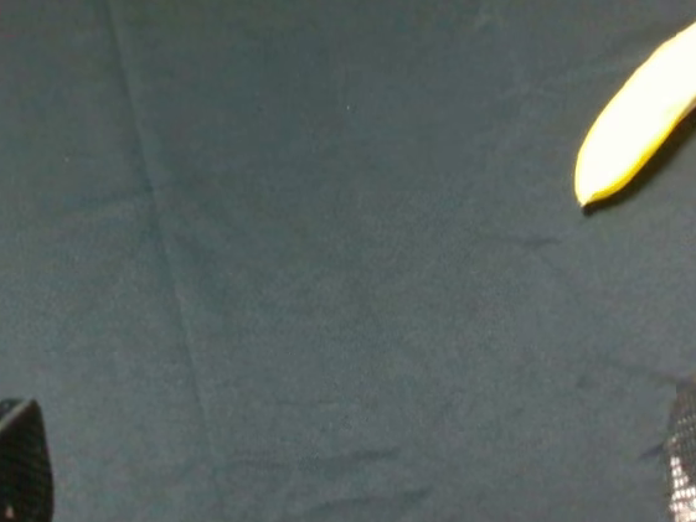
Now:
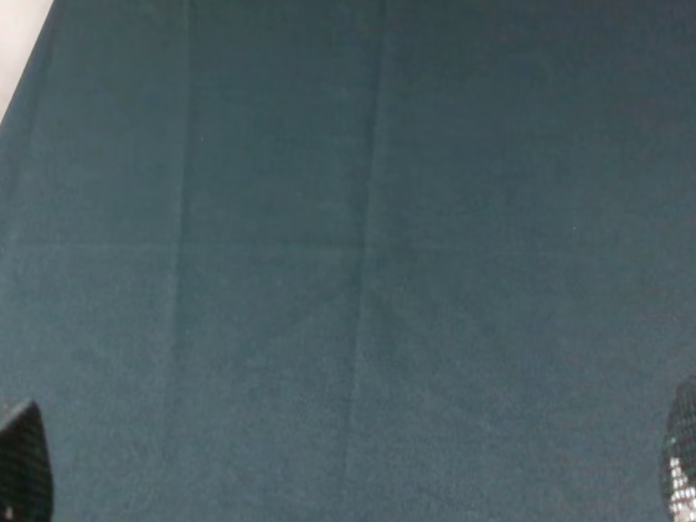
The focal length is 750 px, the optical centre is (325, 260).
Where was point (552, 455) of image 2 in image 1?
[388, 326]
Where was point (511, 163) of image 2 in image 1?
[270, 60]
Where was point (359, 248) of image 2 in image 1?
[147, 194]
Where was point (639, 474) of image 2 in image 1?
[467, 313]
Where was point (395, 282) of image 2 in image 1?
[194, 215]
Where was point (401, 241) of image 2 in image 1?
[187, 173]
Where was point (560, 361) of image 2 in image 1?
[370, 237]
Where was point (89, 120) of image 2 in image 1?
out of view
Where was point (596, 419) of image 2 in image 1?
[416, 279]
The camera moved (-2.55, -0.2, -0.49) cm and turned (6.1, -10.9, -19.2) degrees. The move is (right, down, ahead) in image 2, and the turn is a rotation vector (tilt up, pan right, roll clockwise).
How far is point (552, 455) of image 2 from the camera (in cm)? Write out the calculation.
In image 1: (388, 326)
Lens distortion: small
Corrected for the turn = (388, 326) rotated by (-6.1, 10.9, 19.2) degrees = (495, 452)
Parallax in x = 495 − 552 = -57 px
Pixels from centre = 495 − 325 = 170 px
Depth = (focal length × move right − pixels from centre × move ahead) / parallax = (750 × (-2.55) − 170 × (-0.49)) / (-57) = (-1912.5 − (-83.3)) / (-57) = -1829.2 / (-57) = 32.1 cm
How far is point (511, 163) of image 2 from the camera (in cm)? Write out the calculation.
In image 1: (270, 60)
Lens distortion: small
Corrected for the turn = (270, 60) rotated by (-6.1, 10.9, 19.2) degrees = (465, 157)
Parallax in x = 465 − 511 = -46 px
Pixels from centre = 465 − 325 = 140 px
Depth = (focal length × move right − pixels from centre × move ahead) / parallax = (750 × (-2.55) − 140 × (-0.49)) / (-46) = (-1912.5 − (-68.6)) / (-46) = -1843.9 / (-46) = 40.1 cm
